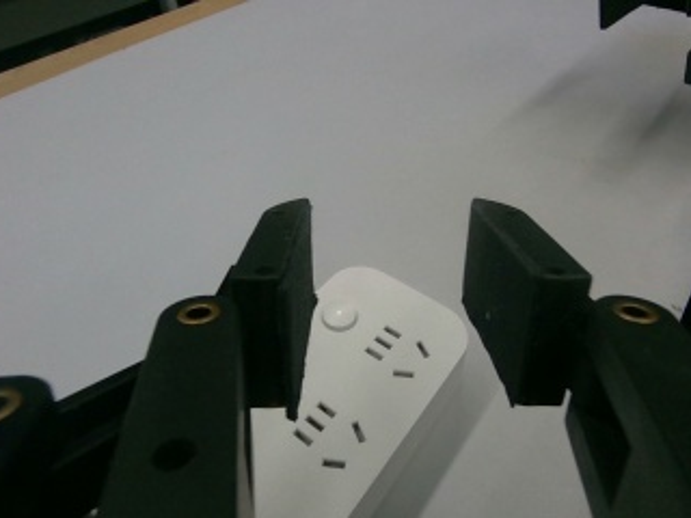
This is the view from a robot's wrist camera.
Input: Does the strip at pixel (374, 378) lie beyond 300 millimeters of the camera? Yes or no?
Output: No.
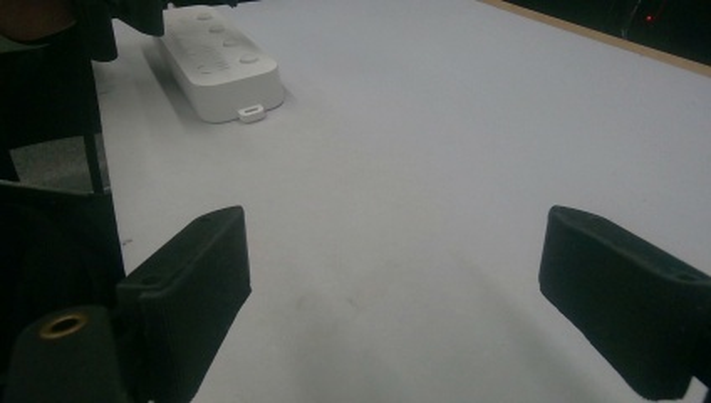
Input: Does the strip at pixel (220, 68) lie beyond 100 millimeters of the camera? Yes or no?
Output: Yes.
